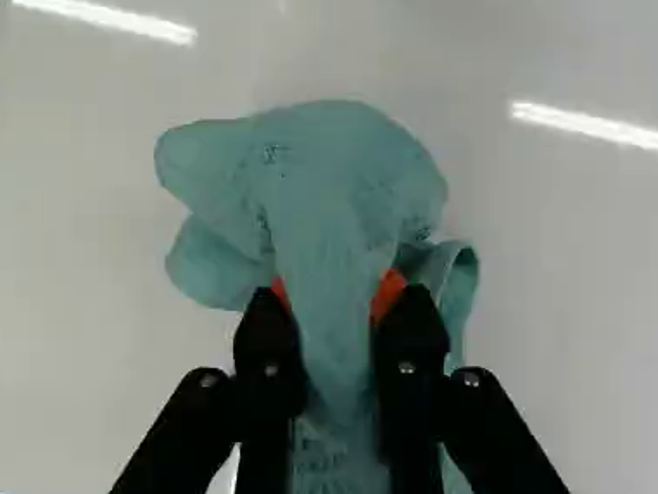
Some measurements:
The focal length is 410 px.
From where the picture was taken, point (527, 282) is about 29.1 centimetres away.
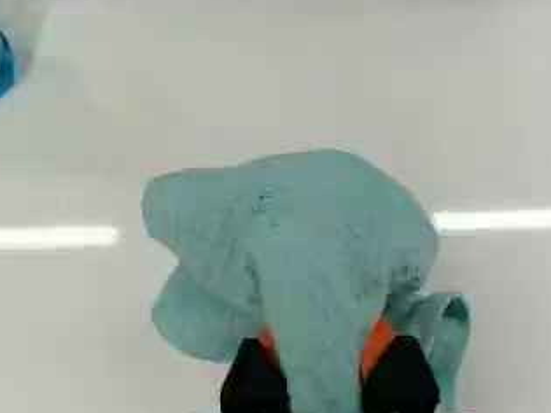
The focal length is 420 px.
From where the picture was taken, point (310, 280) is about 11.5 centimetres away.
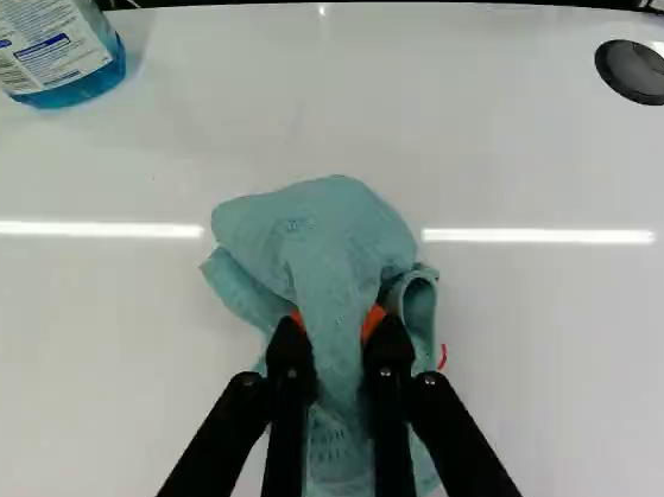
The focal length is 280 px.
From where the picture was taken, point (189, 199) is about 24.0 centimetres away.
